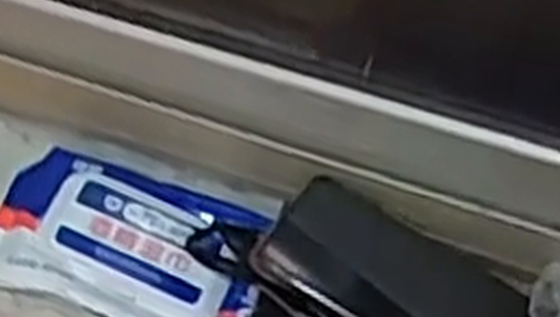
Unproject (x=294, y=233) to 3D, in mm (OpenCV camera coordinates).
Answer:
(7, 40, 696)

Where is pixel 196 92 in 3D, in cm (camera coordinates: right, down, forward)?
(-4.2, -3.3, 65.9)

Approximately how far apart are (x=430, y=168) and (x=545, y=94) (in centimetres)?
81.8

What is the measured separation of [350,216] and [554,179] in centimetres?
10.6

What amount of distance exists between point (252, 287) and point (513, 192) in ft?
0.431

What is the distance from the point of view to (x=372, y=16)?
4.607 feet

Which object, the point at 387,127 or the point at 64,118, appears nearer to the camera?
the point at 387,127

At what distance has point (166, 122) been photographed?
26.56 inches

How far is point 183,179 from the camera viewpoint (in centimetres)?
69.8

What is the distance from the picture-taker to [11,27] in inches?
26.90

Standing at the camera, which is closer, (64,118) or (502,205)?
(502,205)

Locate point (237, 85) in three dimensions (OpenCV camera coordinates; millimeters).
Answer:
(-21, -36, 649)

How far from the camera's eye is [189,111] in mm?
666

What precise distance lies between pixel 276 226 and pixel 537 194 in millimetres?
139

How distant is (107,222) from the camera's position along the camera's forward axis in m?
0.654

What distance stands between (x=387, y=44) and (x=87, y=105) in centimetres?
79.8

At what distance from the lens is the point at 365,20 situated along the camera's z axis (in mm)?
1412

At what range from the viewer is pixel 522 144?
0.615 meters

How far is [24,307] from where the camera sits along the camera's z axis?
64.5cm

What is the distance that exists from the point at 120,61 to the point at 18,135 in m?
0.093
